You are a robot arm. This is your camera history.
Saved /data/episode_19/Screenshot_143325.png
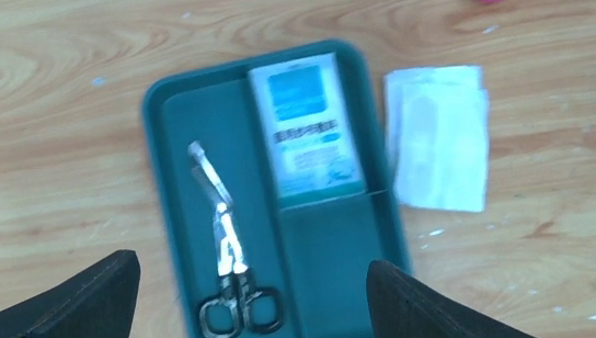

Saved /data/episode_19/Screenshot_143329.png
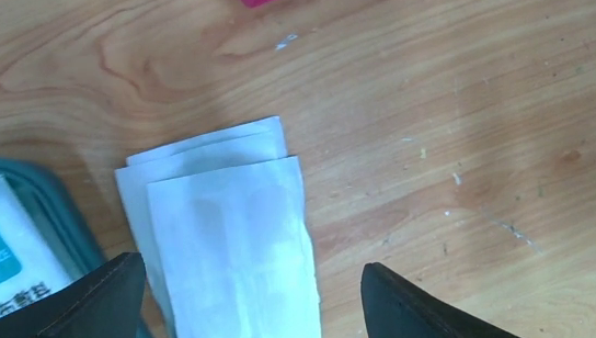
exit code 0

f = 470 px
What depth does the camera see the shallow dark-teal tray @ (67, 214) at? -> The z-distance from the camera to the shallow dark-teal tray @ (67, 214) is 161 mm.
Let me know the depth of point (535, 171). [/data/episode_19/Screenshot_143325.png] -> The picture puts point (535, 171) at a depth of 355 mm.
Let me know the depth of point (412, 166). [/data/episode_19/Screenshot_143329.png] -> Point (412, 166) is at a depth of 213 mm.
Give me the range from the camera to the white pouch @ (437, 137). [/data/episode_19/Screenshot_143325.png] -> The white pouch @ (437, 137) is at a depth of 348 mm.
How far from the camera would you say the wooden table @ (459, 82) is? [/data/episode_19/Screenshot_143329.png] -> The estimated depth of the wooden table @ (459, 82) from the camera is 211 mm.
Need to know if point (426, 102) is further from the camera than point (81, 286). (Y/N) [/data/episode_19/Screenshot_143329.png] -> Y
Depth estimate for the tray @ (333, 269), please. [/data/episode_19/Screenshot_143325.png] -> The tray @ (333, 269) has a depth from the camera of 340 mm.
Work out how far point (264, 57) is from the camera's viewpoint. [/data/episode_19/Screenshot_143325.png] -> Point (264, 57) has a depth from the camera of 327 mm.
